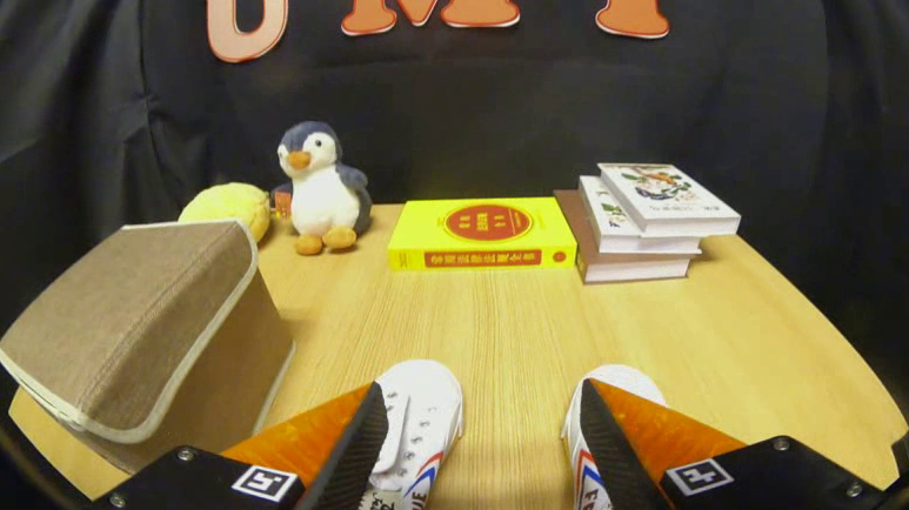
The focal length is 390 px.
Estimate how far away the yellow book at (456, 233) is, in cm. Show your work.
Real size ~ 26.4 cm
Edge pixels: (391, 235), (570, 231)
Size in the image = sqrt((570 - 391)**2 + (235 - 231)**2) = 179 px
Depth = focal length * real size / size in the image = 390 * 26.4 / 179 = 57.5 cm
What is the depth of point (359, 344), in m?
0.388
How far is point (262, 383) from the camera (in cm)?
28.9
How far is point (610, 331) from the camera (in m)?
0.399
